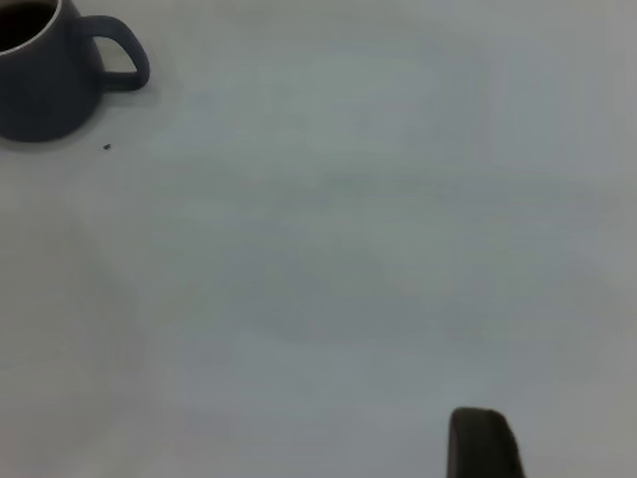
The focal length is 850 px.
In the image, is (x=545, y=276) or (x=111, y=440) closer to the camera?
(x=111, y=440)

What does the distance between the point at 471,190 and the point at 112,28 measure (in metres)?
0.26

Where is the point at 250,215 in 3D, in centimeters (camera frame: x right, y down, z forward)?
(-4.4, -1.5, 55.6)

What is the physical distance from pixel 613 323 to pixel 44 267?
0.35 metres

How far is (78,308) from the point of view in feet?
1.73

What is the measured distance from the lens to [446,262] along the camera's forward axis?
21.15 inches

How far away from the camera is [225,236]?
0.55 meters

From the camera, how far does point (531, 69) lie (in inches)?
24.11

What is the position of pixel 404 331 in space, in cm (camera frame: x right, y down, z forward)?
(5.2, 5.6, 51.4)

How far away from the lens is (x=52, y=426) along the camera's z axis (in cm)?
49.0

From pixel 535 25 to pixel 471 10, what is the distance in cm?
4.9

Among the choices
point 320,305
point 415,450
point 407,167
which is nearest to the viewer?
point 415,450

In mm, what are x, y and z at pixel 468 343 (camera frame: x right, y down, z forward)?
(90, 63, 510)

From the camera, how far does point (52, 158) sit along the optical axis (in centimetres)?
58.1

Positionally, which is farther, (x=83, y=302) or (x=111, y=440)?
(x=83, y=302)

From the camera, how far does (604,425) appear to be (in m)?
0.48

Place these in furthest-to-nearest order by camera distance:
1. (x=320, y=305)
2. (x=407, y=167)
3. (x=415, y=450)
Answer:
(x=407, y=167) > (x=320, y=305) > (x=415, y=450)

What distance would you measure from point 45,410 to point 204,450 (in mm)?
97

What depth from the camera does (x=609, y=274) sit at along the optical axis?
1.741ft

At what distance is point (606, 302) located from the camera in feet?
1.71

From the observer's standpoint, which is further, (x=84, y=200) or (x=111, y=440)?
(x=84, y=200)

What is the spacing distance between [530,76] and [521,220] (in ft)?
0.40

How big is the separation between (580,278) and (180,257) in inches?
9.88
